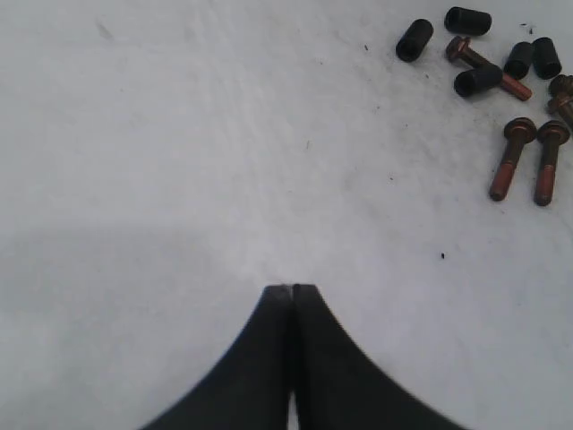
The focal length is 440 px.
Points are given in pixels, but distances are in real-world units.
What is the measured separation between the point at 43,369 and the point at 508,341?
211 mm

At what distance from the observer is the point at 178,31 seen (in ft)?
0.844

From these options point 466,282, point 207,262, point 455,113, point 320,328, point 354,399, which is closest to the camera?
point 354,399

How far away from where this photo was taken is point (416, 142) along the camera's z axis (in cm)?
27.9

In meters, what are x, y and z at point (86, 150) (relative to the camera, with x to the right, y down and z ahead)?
(-0.088, -0.022, 0.200)

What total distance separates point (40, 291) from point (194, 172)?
0.083 metres

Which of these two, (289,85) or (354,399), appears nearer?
(354,399)

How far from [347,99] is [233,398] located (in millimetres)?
235

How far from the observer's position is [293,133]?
248 millimetres

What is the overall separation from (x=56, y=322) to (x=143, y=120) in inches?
4.03

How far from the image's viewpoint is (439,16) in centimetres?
36.8

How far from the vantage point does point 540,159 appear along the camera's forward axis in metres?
0.314

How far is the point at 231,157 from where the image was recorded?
22.5 cm

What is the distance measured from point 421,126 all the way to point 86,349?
231mm

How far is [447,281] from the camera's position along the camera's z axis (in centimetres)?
23.1

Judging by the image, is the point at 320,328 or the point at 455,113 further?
the point at 455,113

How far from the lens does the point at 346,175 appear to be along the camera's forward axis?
24.5 centimetres

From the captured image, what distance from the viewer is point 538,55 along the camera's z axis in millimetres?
375

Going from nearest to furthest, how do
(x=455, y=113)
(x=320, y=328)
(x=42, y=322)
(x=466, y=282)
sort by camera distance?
(x=320, y=328)
(x=42, y=322)
(x=466, y=282)
(x=455, y=113)

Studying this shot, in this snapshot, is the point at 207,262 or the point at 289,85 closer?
the point at 207,262

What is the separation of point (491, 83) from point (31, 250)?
0.307m

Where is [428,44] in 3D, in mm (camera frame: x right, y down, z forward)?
(115, -120, 342)

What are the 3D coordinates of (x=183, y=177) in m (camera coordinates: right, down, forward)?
(-0.046, -0.010, 0.209)
